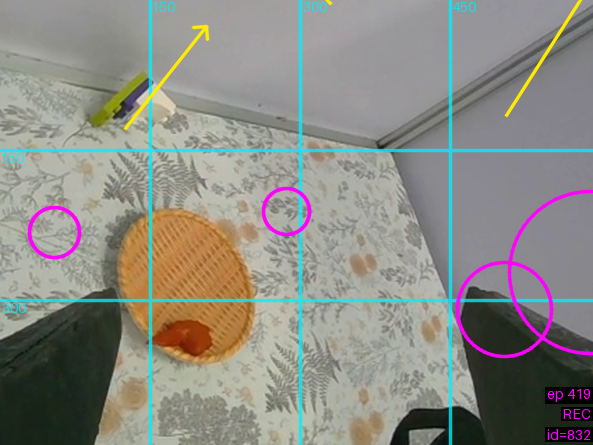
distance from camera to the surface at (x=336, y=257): 91 centimeters
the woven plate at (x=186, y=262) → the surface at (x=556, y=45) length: 73 centimeters
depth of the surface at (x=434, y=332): 102 centimeters
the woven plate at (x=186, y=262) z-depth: 68 centimeters
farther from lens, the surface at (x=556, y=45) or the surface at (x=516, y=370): The surface at (x=556, y=45)
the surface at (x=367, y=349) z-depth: 87 centimeters
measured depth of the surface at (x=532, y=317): 12 centimeters
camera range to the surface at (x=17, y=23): 62 centimeters
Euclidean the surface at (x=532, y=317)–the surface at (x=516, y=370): 1 centimeter
